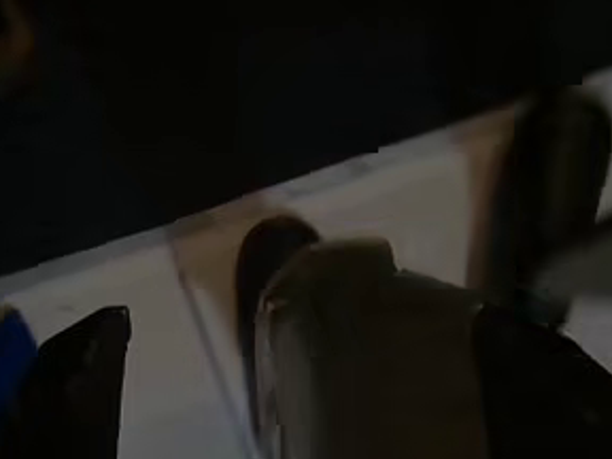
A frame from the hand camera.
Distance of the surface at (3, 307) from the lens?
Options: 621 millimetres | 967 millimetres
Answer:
621 millimetres
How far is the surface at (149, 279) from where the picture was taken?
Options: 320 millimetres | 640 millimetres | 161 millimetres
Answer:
640 millimetres
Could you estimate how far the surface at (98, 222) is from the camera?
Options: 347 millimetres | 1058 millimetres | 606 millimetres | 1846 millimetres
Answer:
606 millimetres
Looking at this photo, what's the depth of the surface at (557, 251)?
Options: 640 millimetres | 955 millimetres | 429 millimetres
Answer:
640 millimetres
